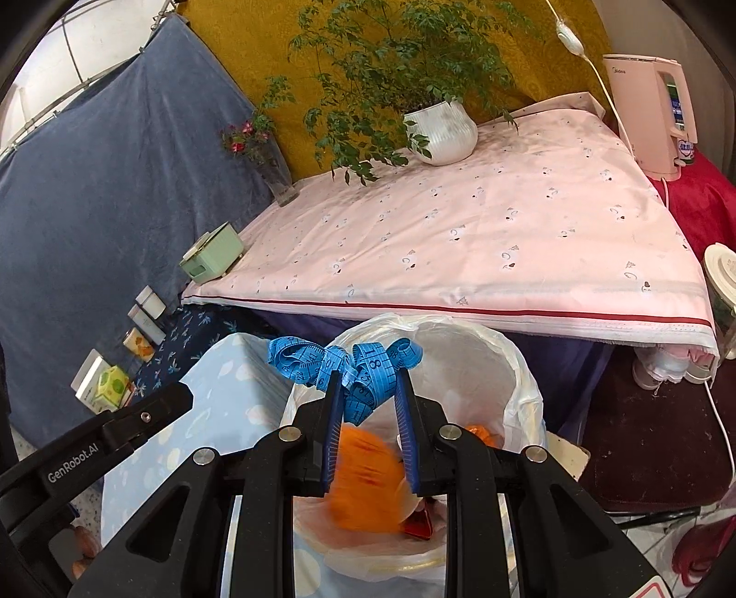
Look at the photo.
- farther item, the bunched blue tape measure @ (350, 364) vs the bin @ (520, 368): bin
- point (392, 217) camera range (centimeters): 47.0
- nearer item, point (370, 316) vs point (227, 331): point (370, 316)
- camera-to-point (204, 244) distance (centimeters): 68.9
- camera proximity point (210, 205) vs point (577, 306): point (577, 306)
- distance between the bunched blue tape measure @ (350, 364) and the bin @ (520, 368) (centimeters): 14.6
